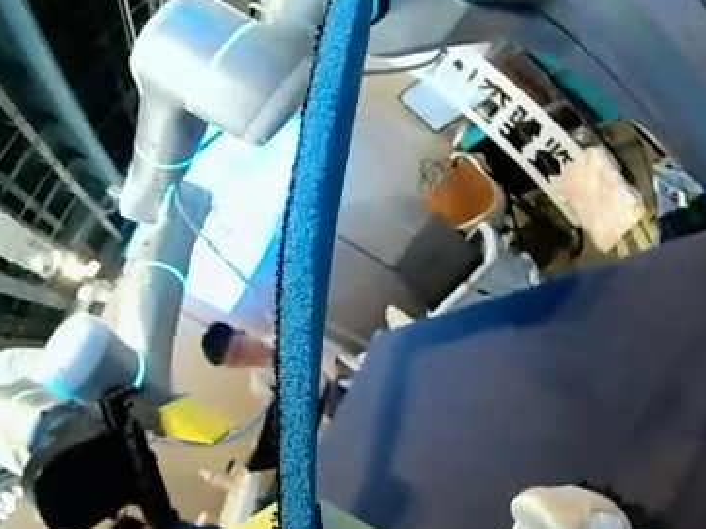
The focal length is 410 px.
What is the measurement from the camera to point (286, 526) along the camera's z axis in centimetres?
5.3

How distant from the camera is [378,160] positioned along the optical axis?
2284 mm

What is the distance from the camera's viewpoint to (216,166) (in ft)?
6.154

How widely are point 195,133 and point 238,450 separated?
199.0 centimetres

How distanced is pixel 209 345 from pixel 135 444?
1627 mm

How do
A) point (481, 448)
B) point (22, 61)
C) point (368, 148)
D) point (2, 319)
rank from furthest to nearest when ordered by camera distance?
point (2, 319) > point (22, 61) > point (368, 148) > point (481, 448)

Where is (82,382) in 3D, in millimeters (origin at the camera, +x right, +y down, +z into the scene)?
(-284, 114, 352)

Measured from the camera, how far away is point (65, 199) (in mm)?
5315

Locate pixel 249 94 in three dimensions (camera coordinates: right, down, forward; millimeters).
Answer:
(-92, -167, 365)

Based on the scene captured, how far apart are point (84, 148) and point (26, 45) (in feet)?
6.549

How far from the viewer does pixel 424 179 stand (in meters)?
1.962

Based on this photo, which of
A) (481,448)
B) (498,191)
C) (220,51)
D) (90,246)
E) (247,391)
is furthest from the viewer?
(90,246)

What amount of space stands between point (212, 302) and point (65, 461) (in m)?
1.858

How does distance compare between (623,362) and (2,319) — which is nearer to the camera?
(623,362)

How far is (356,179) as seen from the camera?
2214 millimetres

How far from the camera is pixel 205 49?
13.70 inches

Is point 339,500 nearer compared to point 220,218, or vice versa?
point 339,500

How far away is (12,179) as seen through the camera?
4089mm

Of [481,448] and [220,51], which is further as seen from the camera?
[481,448]

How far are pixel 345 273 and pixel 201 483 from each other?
4.689ft

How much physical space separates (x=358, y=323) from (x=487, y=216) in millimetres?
899

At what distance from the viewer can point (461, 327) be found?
2.215ft

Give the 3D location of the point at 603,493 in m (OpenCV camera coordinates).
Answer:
(0.210, 0.167, 0.248)
